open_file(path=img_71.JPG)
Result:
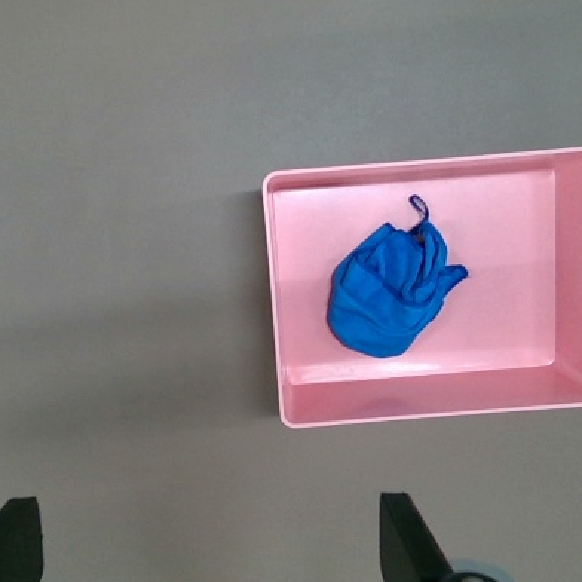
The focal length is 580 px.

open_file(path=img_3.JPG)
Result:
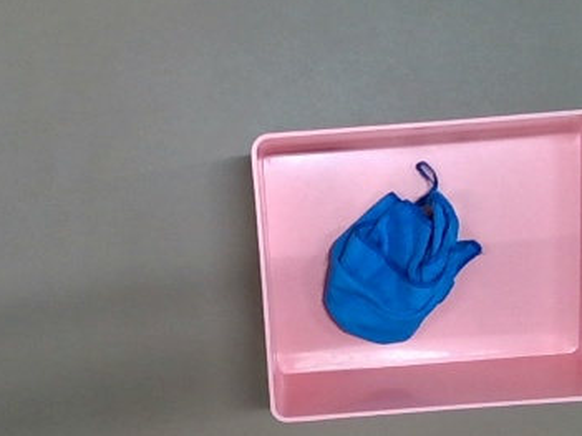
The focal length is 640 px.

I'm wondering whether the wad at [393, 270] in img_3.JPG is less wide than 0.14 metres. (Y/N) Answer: Y
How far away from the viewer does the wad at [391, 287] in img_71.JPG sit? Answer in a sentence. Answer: The picture puts the wad at [391, 287] in img_71.JPG at a depth of 0.604 metres.
